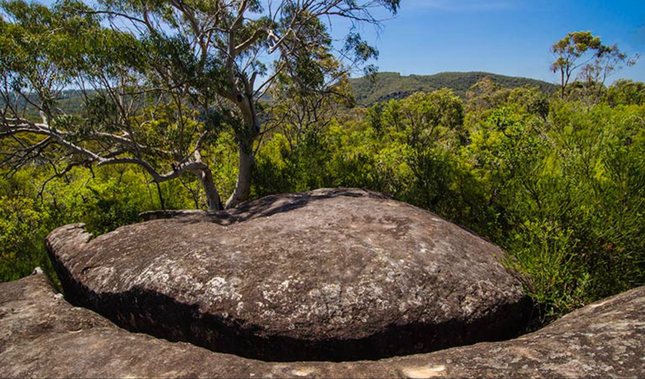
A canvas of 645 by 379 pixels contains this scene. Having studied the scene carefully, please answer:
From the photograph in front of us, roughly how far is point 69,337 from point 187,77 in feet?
20.7

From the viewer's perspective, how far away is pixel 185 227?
19.6ft

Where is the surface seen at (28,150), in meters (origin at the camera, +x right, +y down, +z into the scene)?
(-7.30, -0.97, 8.79)

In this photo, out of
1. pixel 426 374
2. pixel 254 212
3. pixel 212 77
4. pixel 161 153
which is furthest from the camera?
pixel 161 153

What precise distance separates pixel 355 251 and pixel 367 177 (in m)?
6.73

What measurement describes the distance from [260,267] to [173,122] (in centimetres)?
1090

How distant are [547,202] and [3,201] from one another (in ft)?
47.4

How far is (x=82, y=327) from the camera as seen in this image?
4.14 meters

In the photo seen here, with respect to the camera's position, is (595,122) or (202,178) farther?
(202,178)

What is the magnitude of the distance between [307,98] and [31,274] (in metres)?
14.7

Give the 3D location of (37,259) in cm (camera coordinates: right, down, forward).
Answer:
(-657, 162, 817)

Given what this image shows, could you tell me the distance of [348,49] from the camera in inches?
457

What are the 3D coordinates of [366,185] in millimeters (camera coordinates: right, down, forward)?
(1385, -140, 11156)

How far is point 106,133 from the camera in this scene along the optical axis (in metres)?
8.99

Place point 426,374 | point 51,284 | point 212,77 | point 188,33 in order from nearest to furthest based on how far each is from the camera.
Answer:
1. point 426,374
2. point 51,284
3. point 212,77
4. point 188,33

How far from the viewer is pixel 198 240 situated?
16.9 feet

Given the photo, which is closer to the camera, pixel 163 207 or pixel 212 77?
pixel 212 77

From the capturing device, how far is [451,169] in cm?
899

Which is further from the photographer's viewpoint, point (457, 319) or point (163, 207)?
point (163, 207)

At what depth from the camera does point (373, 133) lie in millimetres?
20234

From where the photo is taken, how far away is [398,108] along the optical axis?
20812mm

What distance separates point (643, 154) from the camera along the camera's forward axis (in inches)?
206

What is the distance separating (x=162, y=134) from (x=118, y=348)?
10.4m
